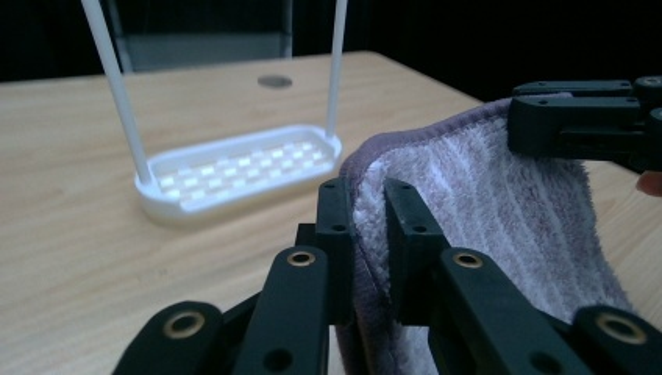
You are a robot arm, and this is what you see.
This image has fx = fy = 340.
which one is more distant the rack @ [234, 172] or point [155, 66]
point [155, 66]
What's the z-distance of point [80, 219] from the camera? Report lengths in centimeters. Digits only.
23.7
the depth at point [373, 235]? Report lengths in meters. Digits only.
0.088
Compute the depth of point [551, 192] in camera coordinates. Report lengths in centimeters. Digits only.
13.5
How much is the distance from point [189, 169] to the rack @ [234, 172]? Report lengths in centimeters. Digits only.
3.7
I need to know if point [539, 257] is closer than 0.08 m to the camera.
no
